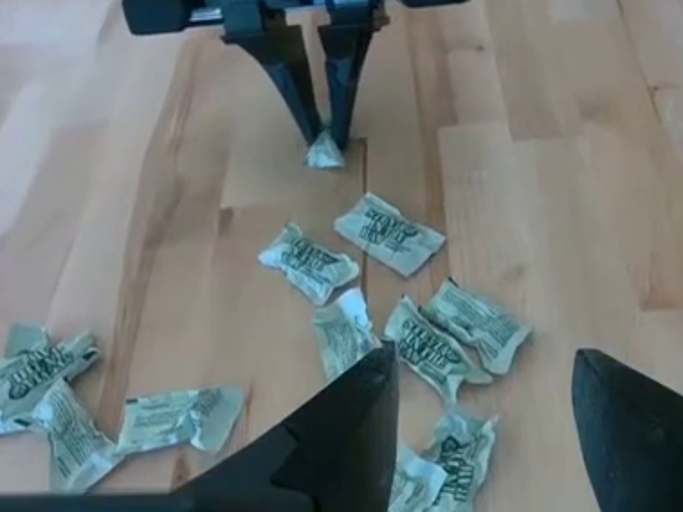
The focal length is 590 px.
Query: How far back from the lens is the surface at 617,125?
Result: 0.326 meters
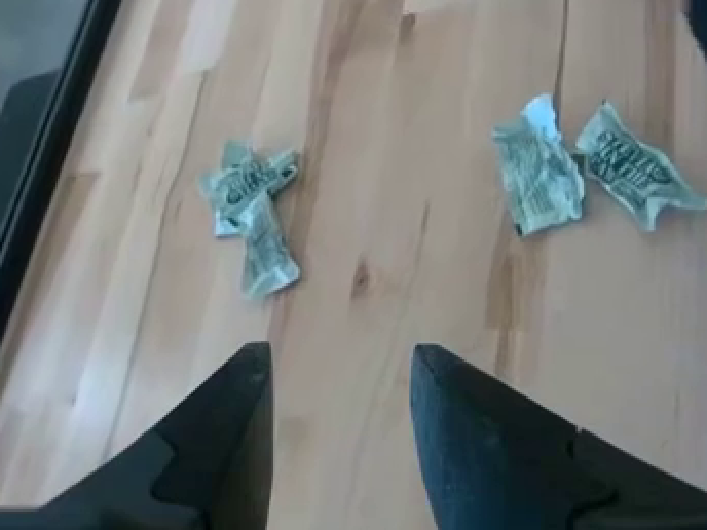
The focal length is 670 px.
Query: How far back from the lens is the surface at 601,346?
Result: 0.252 meters
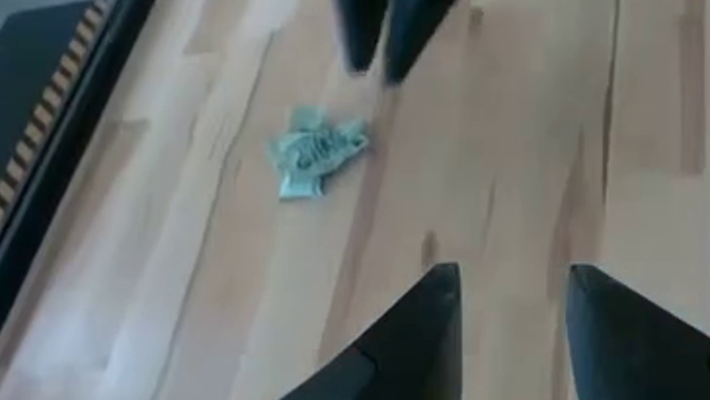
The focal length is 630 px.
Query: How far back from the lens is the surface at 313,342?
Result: 0.320 meters
